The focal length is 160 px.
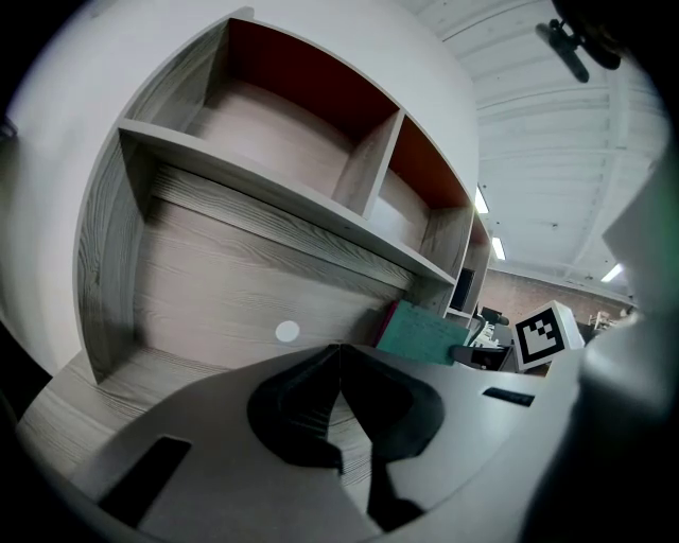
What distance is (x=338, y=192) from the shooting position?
10.66 inches

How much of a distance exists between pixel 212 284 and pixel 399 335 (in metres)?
0.37

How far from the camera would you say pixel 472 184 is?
57.0 cm

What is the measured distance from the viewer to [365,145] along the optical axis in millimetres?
241

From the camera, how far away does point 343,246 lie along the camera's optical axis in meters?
0.31

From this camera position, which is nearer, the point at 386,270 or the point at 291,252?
the point at 291,252

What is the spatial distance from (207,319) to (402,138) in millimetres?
487

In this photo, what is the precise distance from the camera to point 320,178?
0.916 feet

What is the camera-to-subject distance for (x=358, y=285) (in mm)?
362

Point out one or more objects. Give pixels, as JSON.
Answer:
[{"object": "shelf", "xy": [265, 191]}]

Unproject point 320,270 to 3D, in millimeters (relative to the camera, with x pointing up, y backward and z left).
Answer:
(-4, -313, 34)

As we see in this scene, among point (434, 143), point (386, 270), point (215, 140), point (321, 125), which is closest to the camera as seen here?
point (215, 140)

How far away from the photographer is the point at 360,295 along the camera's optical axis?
1.217 feet

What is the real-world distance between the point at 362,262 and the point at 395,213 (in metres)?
0.16

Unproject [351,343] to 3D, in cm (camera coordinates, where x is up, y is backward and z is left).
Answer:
(-19.2, -39.2, -3.5)

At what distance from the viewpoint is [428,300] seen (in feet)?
1.25

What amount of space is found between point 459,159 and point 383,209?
520mm

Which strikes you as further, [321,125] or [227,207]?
[321,125]
